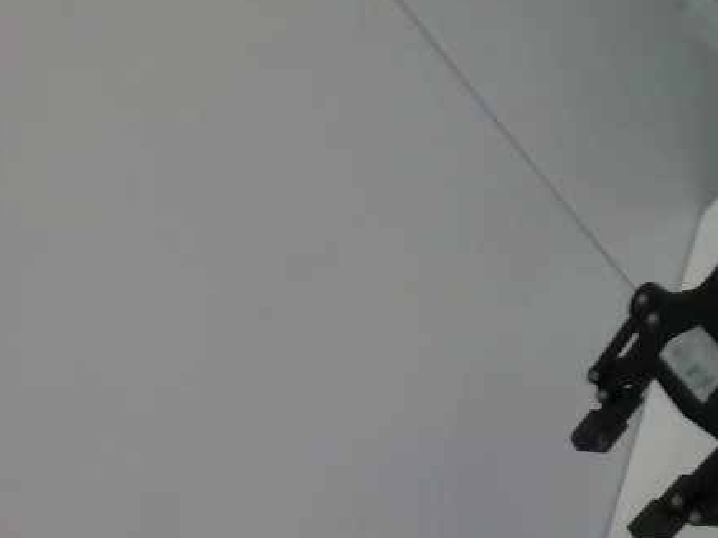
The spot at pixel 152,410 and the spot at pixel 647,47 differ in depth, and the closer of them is the spot at pixel 152,410.
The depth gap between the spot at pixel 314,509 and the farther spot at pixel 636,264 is 25.8 cm.
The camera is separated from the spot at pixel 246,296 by 47.9 cm.
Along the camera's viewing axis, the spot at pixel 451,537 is 52.8 cm out.
